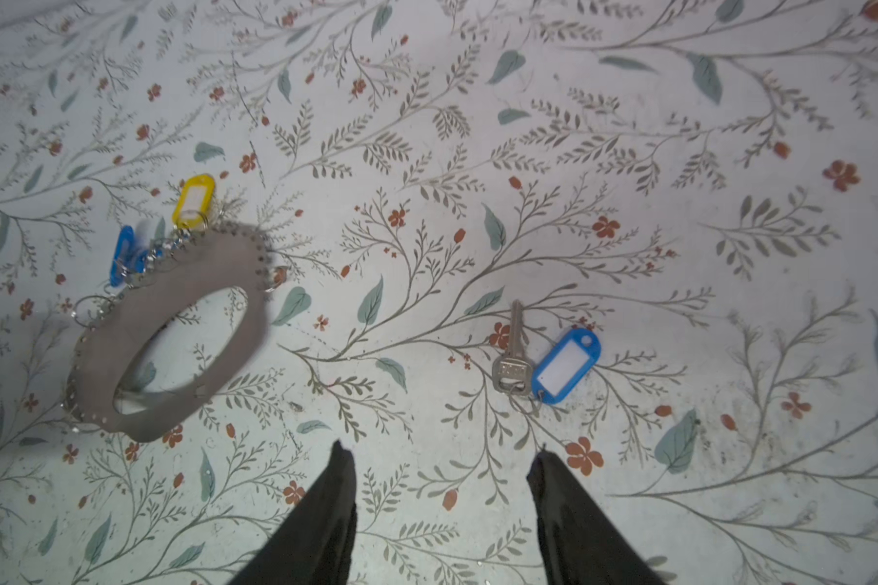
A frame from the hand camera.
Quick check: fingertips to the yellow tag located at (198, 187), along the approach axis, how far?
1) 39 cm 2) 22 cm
2
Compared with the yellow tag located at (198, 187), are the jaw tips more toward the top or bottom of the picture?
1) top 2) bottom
2
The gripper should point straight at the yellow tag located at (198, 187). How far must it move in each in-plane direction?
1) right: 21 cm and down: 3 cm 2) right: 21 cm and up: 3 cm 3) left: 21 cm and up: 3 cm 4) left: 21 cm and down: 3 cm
3
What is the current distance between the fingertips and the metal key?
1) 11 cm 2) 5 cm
1
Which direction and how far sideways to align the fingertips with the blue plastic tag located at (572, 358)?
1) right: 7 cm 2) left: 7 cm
1
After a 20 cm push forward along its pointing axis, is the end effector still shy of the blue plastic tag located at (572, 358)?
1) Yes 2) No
2
